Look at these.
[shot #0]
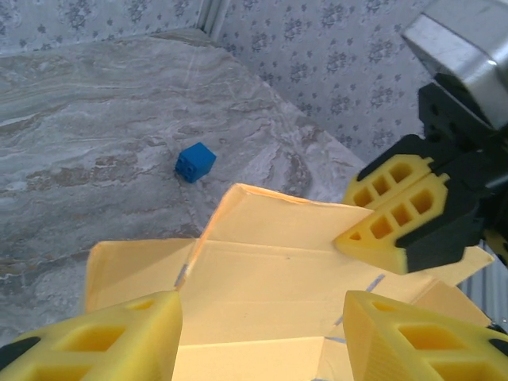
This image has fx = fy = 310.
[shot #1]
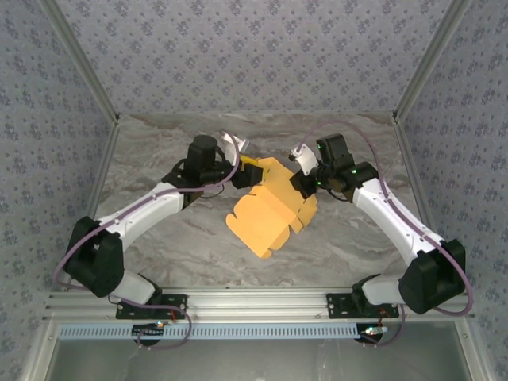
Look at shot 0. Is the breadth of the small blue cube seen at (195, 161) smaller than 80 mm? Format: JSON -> {"answer": true}
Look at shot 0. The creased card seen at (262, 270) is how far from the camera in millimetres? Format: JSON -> {"answer_mm": 168}
